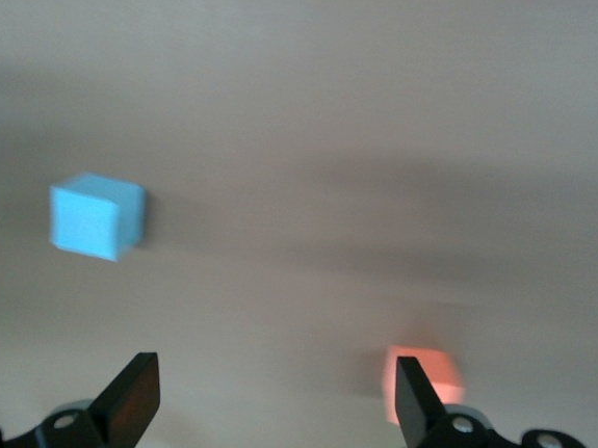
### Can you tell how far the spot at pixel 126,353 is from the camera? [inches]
Approximately 19.9 inches.

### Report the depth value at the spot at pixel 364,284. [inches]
Roughly 17.8 inches from the viewpoint.

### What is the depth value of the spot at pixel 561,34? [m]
I'd estimate 0.351 meters.

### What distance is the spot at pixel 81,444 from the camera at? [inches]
About 3.9 inches.

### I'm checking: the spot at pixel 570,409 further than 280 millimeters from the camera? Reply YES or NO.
YES

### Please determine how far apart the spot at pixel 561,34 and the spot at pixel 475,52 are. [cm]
About 7.5 centimeters.

